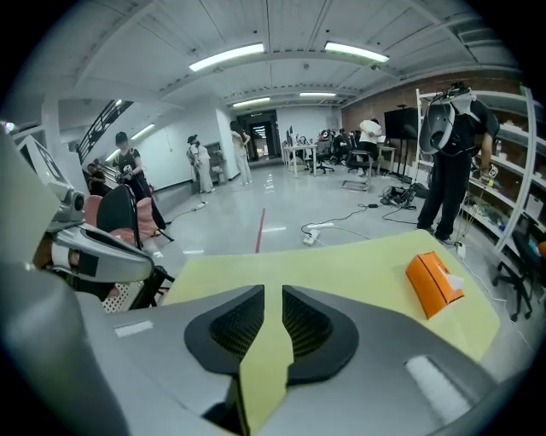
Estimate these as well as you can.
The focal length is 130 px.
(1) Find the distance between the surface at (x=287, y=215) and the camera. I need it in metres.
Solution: 1.510 m
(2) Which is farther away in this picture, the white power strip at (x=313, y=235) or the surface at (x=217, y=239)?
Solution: The surface at (x=217, y=239)
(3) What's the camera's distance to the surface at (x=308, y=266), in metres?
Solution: 0.351 m
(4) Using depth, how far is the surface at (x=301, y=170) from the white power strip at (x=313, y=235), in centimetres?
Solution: 316.4 cm
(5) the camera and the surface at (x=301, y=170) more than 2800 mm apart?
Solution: Yep
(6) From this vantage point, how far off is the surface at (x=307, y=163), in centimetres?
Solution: 395.7 cm
